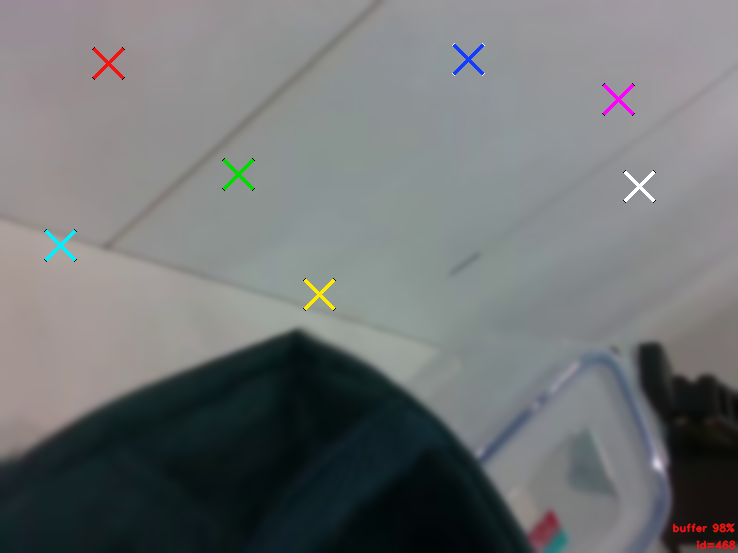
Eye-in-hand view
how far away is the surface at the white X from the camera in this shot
About 30.2 inches.
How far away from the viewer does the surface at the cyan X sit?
About 17.5 inches.
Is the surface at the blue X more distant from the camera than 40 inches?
Nope.
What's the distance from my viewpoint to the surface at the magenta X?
About 23.4 inches.
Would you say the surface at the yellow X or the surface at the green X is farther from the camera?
The surface at the yellow X.
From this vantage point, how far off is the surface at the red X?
About 14.0 inches.
